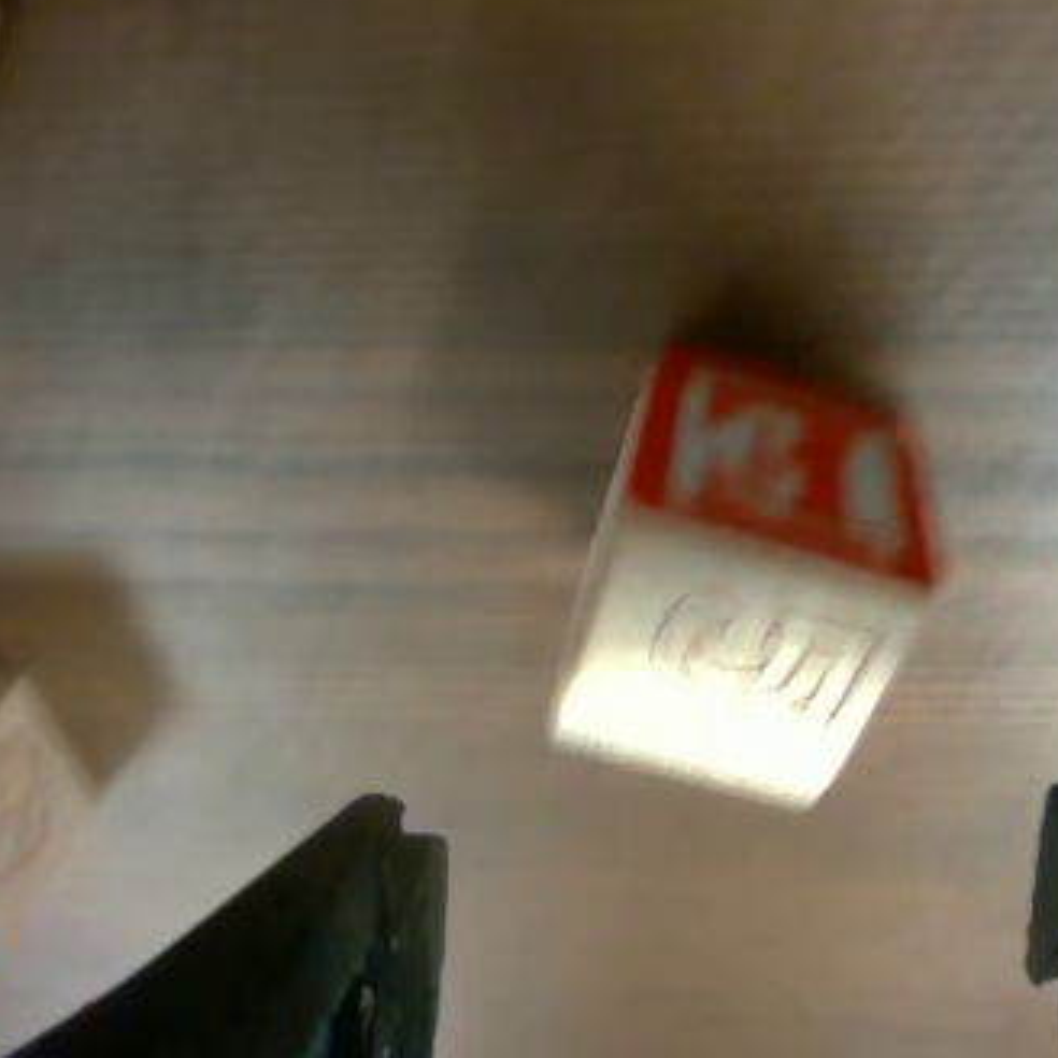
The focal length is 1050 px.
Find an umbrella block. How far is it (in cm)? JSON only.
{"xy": [759, 585], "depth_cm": 9.2}
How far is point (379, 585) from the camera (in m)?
0.14
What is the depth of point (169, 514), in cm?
13.7
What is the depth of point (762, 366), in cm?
11.7
